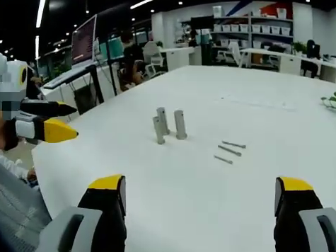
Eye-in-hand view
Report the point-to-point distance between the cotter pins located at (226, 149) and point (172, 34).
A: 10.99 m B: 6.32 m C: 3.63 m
B
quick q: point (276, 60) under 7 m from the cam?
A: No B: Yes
B
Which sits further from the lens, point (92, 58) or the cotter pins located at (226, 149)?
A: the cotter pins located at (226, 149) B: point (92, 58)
B
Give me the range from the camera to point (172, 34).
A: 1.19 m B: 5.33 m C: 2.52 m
B
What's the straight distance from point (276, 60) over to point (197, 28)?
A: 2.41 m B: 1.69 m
A
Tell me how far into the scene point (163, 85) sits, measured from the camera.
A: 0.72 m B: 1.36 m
A
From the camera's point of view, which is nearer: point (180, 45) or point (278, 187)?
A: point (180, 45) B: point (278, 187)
B
